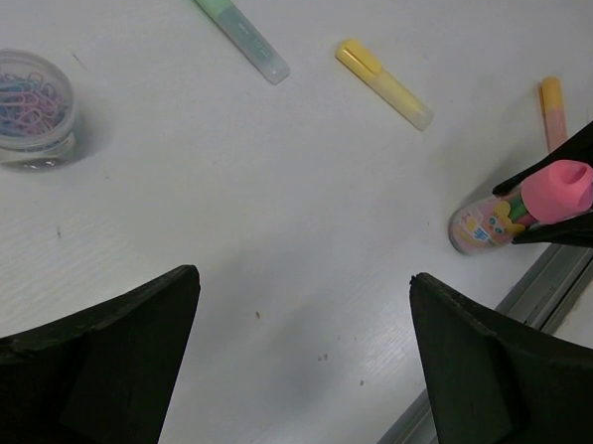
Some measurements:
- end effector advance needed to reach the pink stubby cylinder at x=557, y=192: 12.6 cm.
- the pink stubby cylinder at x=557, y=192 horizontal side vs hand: Right.
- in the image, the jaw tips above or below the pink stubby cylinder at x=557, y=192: Below.
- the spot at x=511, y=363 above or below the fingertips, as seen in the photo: Below.
